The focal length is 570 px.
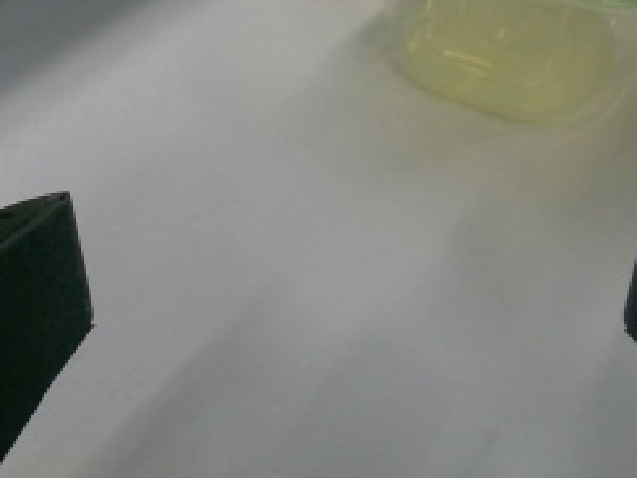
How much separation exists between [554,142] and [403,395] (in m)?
0.087

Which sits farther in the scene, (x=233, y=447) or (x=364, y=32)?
(x=364, y=32)

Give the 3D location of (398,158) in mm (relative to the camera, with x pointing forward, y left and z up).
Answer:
(159, -22, 23)

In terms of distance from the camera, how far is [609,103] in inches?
6.67

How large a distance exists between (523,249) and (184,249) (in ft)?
0.284

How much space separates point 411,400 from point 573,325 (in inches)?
1.74

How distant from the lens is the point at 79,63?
175 mm

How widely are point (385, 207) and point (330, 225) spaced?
1.6cm

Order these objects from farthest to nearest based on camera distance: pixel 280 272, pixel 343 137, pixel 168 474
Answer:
pixel 343 137 > pixel 280 272 > pixel 168 474

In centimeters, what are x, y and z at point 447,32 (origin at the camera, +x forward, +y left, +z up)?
(18.2, -4.2, 6.7)

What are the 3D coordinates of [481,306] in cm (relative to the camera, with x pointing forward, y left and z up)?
(13.8, -4.0, -1.6)

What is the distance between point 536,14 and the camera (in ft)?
0.614

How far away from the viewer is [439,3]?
189 mm

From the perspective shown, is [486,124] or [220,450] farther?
[486,124]

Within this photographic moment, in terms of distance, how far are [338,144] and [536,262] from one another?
62mm

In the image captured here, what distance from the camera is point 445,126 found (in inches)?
6.47

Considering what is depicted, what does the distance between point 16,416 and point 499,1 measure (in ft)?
0.605

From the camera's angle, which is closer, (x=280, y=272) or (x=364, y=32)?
(x=280, y=272)

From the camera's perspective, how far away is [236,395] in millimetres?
126

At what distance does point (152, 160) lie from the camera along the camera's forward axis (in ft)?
0.517

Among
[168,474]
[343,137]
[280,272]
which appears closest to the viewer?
[168,474]

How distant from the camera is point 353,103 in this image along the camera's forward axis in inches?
6.61

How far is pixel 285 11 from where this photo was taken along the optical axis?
0.612 ft
